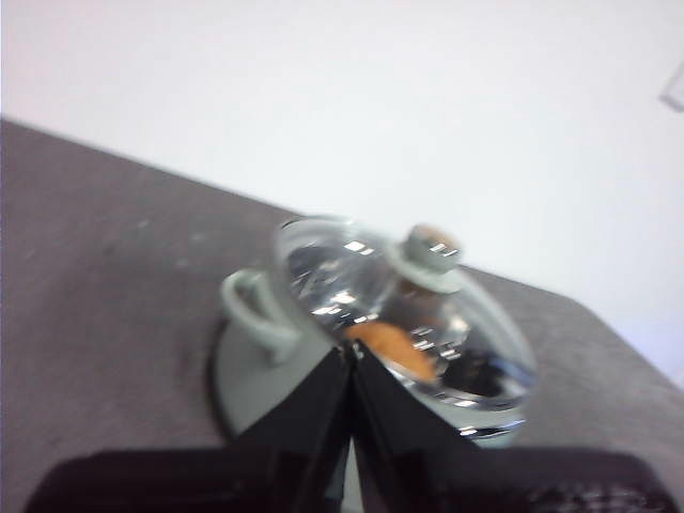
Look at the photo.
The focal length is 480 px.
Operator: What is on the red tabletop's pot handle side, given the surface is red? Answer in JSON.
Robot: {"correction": "the surface is not red; it is dark grey-brown", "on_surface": "a pale pot with a handle"}
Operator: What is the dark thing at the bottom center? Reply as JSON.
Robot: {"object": "robot gripper"}
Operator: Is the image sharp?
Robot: No, it's rather blurry.
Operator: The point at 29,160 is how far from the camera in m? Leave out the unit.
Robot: 0.625
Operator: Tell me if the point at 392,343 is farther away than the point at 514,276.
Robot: No.
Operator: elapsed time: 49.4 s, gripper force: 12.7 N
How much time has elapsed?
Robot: The elapsed time is 49.4 s.
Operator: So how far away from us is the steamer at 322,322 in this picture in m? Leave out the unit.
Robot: 0.310
